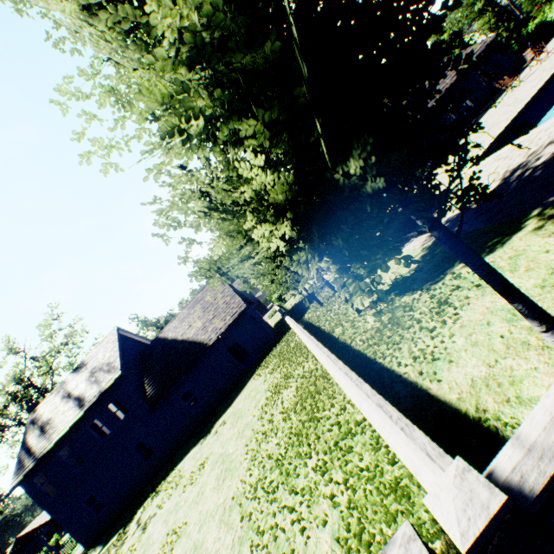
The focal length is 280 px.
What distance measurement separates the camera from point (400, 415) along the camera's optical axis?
333 centimetres

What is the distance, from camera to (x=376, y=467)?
4094mm

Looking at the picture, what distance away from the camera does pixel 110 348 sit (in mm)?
24062

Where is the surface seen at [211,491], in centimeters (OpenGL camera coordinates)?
(-208, -680, -880)

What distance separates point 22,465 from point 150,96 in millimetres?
30768

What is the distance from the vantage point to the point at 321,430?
20.2 ft

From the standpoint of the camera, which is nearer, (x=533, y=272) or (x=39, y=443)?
(x=533, y=272)

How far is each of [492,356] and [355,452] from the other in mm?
2655

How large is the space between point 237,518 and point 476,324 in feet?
21.3

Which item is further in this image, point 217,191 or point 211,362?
point 211,362

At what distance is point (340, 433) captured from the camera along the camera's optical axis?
539 cm

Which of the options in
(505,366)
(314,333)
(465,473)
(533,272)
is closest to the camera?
(465,473)

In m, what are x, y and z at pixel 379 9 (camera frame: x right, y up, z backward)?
(0.73, 1.89, -1.96)

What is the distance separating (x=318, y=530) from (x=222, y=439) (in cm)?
945

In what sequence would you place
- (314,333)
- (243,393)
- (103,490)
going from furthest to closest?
(103,490), (243,393), (314,333)

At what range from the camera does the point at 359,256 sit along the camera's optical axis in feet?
9.04

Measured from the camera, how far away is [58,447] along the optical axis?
67.1 feet

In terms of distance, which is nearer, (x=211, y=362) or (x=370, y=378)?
(x=370, y=378)

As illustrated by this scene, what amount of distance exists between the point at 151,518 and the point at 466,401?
14.7 m

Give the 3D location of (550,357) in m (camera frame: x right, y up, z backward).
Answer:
(3.21, -0.94, -3.25)

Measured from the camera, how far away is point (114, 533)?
16250 mm

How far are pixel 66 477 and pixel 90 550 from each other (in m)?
4.98

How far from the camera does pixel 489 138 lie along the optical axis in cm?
1380
